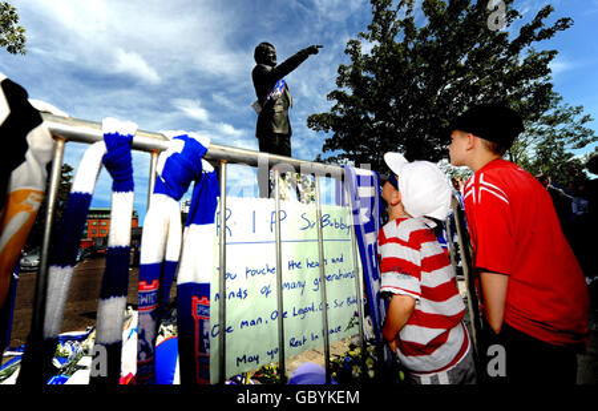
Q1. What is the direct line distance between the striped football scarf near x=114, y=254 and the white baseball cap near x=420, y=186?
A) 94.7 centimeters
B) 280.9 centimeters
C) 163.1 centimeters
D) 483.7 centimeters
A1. A)

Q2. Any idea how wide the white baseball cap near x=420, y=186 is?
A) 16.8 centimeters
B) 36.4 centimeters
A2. A)

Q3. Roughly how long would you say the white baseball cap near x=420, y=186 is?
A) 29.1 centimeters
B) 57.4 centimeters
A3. A)

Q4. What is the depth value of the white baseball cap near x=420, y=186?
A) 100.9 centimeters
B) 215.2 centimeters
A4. A)

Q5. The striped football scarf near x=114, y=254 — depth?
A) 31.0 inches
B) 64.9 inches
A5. A)

